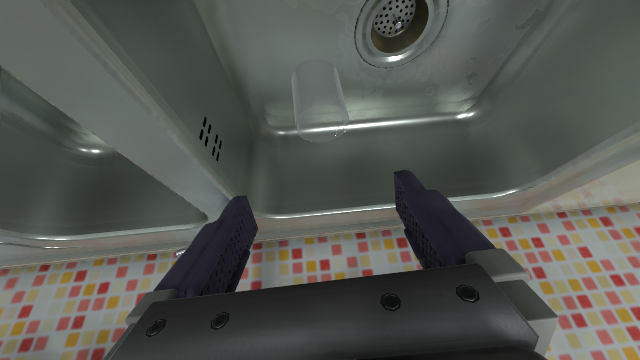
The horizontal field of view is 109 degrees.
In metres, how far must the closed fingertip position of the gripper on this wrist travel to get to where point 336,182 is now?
0.233

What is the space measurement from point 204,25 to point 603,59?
418mm

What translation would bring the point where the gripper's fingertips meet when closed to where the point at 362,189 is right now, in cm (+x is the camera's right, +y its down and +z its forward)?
(6.9, 0.1, 22.6)

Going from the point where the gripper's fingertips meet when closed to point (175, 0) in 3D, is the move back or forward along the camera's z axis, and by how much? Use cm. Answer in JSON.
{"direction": "forward", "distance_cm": 2.7}

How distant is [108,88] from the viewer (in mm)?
133

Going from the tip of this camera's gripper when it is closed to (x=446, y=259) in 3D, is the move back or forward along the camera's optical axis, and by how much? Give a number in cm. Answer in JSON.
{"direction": "back", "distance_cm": 7.5}

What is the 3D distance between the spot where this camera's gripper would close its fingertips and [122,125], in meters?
0.147

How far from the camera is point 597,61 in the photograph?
25.2cm

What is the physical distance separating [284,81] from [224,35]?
94 millimetres

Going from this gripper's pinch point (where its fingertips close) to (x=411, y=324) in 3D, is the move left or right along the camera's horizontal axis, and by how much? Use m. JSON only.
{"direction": "right", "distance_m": 0.019}

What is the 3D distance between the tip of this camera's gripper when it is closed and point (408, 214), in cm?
5.5

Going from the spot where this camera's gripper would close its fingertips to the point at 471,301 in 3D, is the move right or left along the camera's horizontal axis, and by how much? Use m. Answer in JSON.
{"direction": "right", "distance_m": 0.033}

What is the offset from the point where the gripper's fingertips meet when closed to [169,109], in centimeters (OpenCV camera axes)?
(-11.1, -6.6, 1.5)

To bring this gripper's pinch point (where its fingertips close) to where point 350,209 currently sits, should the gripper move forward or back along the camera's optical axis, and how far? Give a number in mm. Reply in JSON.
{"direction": "forward", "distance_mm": 213}

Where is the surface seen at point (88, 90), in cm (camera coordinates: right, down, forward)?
(-13.4, -5.2, 13.3)

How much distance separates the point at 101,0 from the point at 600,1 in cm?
43.6

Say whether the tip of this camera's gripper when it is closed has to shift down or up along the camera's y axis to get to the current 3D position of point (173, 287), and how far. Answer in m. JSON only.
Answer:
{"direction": "down", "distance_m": 0.025}

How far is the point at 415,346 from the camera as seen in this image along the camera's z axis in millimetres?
46

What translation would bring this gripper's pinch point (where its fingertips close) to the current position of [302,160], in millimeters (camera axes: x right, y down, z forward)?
(-32, -49, 250)

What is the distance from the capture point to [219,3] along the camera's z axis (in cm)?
23.8
